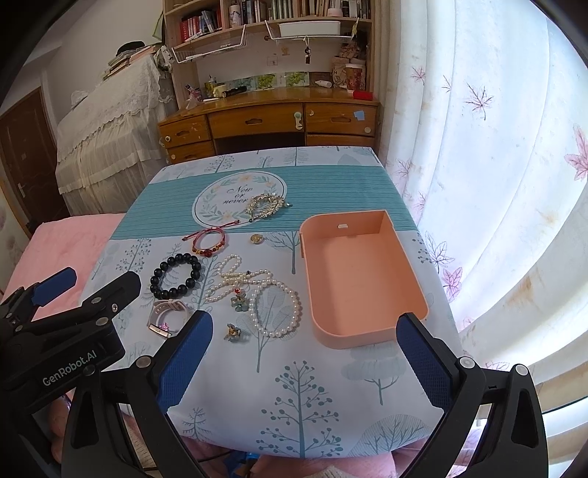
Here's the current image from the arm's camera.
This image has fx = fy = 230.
Which has the larger distance to the camera, pixel (375, 371) or pixel (460, 213)?
=> Pixel (460, 213) is more distant.
How far apart, point to point, are pixel (333, 269) and pixel (134, 174)?
=> Just about 144.1 cm.
checking depth order, pixel (212, 69) or pixel (378, 229) nearer the camera?
=> Pixel (378, 229) is closer to the camera.
